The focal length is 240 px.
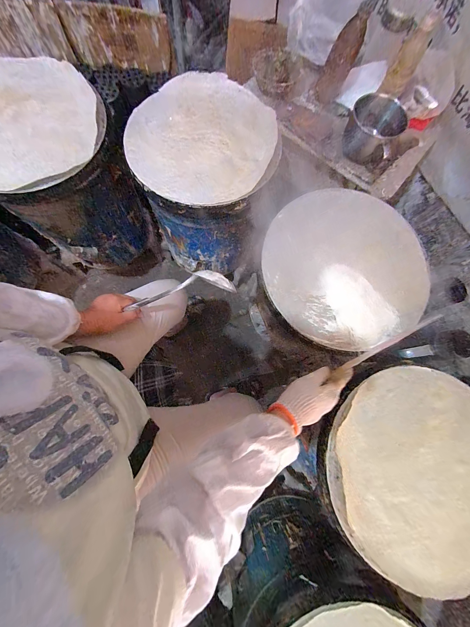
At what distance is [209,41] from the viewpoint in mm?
1642

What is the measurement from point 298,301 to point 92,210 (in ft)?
2.047

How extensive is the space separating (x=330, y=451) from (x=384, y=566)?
0.200 metres

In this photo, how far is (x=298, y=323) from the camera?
20.13 inches

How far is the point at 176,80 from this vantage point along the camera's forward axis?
25.12 inches

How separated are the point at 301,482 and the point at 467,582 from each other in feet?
1.668

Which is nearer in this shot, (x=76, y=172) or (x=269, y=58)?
(x=76, y=172)

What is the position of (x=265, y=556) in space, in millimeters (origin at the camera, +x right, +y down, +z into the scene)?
(76, 599, 603)

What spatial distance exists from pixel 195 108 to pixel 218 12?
1662 mm

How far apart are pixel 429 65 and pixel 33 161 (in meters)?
1.205

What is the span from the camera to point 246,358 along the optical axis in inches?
45.80

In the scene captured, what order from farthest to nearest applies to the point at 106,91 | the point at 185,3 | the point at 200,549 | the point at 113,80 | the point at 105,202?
1. the point at 185,3
2. the point at 113,80
3. the point at 106,91
4. the point at 105,202
5. the point at 200,549

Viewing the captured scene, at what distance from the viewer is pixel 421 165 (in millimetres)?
909

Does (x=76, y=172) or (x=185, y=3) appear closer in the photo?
(x=76, y=172)

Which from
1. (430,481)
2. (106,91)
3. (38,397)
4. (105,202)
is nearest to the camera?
(38,397)

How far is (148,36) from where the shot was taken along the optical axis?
0.932m

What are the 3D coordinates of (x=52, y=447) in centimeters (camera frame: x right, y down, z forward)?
(-18.3, 13.4, 24.5)

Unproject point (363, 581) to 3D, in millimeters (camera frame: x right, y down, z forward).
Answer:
(258, 537, 490)

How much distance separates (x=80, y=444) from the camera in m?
0.266

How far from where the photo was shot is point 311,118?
75.8cm

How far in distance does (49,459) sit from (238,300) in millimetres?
994

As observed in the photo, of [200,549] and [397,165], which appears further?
[397,165]

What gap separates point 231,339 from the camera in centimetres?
118.8
